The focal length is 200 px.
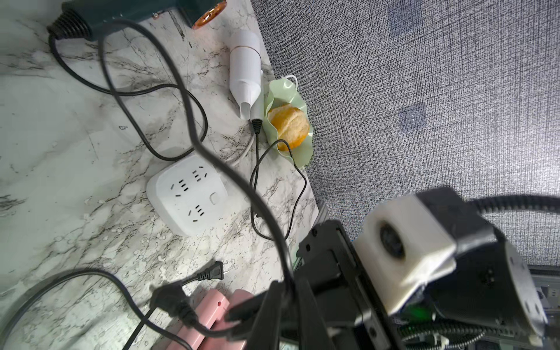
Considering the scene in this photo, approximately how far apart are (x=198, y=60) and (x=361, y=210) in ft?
2.185

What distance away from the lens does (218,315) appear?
11.41 inches

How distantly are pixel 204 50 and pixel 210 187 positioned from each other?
252 millimetres

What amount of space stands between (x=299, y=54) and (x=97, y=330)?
0.683 metres

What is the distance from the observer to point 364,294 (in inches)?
4.72

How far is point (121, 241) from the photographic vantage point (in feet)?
0.755

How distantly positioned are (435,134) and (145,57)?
68.0cm

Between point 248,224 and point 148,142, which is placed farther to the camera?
point 248,224

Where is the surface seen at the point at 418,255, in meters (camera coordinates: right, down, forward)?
(0.056, 0.030, 0.083)

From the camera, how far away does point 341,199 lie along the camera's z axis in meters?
0.752

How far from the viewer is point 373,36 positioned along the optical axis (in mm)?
513

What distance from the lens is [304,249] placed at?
162 millimetres

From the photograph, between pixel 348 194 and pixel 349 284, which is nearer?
pixel 349 284

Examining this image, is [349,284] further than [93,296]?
No

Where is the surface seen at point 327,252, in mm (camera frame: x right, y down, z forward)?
(29, 48, 135)

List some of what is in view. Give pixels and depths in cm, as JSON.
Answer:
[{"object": "power strip", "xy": [188, 193], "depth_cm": 27.6}]

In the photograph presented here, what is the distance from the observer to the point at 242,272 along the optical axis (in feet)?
1.248

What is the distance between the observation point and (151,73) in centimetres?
28.3
